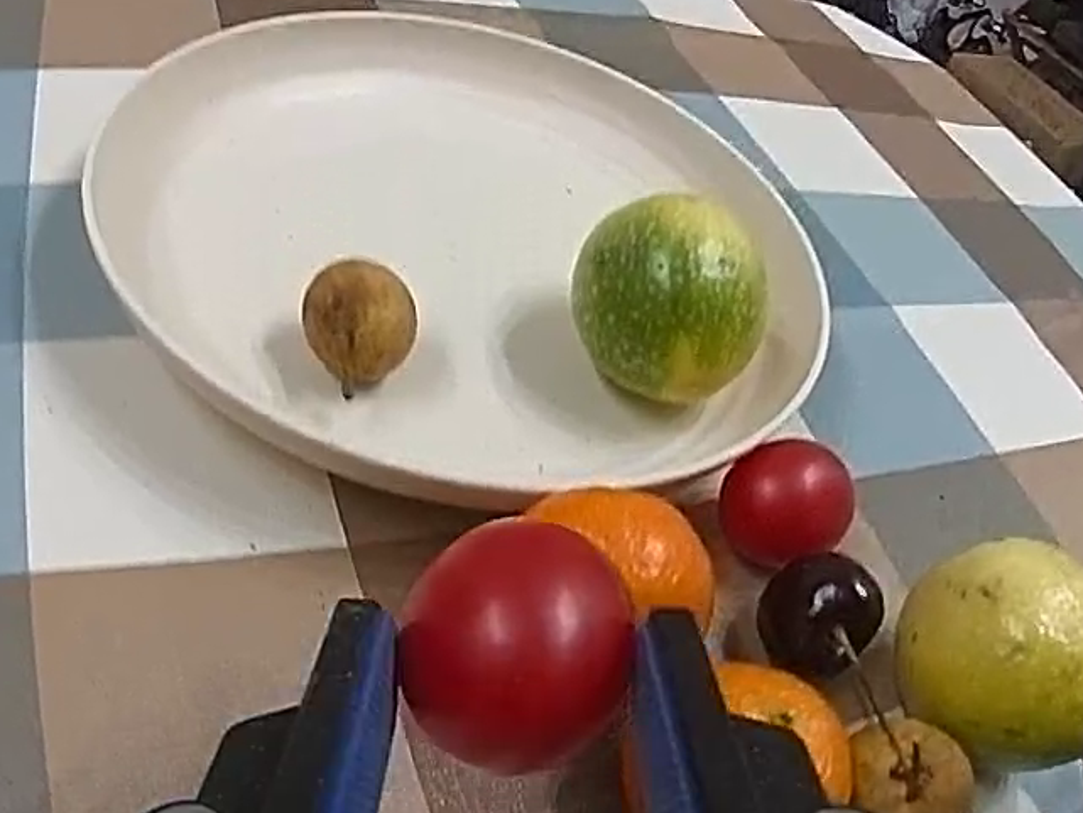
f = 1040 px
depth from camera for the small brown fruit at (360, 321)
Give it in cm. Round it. I'd estimate 22 cm.
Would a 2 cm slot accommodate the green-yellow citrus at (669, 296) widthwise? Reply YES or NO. NO
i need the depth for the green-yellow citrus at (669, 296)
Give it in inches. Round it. 9 in, roughly.
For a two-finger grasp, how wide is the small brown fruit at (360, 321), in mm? Best guess: 26 mm.
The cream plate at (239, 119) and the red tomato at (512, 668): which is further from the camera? The cream plate is farther.
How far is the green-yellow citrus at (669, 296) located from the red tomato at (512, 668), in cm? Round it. The distance is about 13 cm.
